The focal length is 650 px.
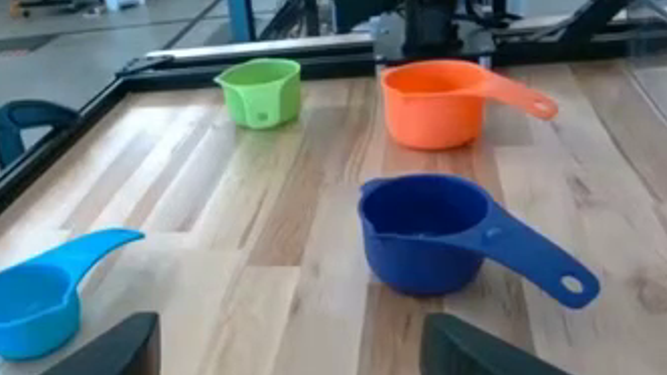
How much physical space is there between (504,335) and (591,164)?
0.214 meters

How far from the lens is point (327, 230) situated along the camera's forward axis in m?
0.468

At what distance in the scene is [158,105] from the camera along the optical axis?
753mm

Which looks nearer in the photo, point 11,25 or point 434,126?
point 434,126

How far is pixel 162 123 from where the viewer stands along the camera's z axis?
27.37 inches

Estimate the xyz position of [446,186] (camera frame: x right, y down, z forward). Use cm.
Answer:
(6.7, 0.0, 41.5)

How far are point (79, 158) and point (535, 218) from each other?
1.412 ft

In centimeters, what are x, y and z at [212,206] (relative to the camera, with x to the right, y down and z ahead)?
(-9.8, 1.5, 51.5)

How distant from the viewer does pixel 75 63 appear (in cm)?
398.4

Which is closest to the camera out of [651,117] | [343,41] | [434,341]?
[434,341]

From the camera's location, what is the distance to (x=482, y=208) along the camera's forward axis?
392 millimetres

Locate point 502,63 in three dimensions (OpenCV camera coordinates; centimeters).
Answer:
(17.9, -13.3, 75.0)

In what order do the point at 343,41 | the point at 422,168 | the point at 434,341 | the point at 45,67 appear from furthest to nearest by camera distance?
the point at 45,67, the point at 343,41, the point at 422,168, the point at 434,341

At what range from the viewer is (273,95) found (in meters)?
0.637

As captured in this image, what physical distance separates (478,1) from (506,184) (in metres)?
0.343

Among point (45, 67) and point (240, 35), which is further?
point (45, 67)

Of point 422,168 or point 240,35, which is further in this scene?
point 240,35

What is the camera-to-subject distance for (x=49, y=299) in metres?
0.388

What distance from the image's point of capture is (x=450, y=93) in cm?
53.8

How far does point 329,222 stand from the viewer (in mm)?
477

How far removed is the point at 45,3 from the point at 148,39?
1.509 metres

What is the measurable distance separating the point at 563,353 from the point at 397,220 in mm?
126

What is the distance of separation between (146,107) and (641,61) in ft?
1.687
